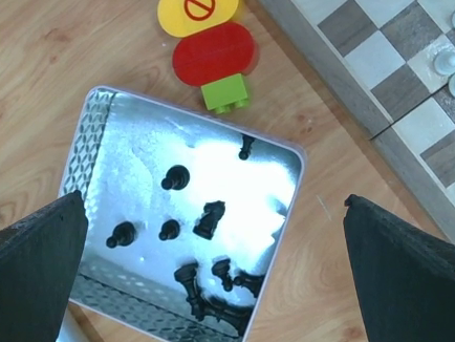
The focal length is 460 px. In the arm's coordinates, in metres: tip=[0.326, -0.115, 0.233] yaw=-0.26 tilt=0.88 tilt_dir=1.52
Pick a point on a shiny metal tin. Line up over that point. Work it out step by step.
Shiny metal tin: pixel (81, 157)
Where the gripper would land: (281, 164)
Error right in the image ≈ -0.159 m
Error up in the image ≈ 0.002 m
Image right, in the arm's axes = (cos(yaw), sin(yaw)) = (cos(-0.26), sin(-0.26)) = (0.966, -0.257)
Image up, in the arm's axes = (-sin(yaw), cos(yaw)) = (0.257, 0.966)
Move = error right × image right + error up × image up = -0.159 × (0.966, -0.257) + 0.002 × (0.257, 0.966) = (-0.153, 0.043) m
Target = tip + move = (0.326, -0.115) + (-0.153, 0.043) = (0.173, -0.072) m
Length of the move = √((-0.153)² + 0.043²) = 0.159 m
Lined up before moving (within 0.02 m)? 0.159 ≥ 0.02, so no
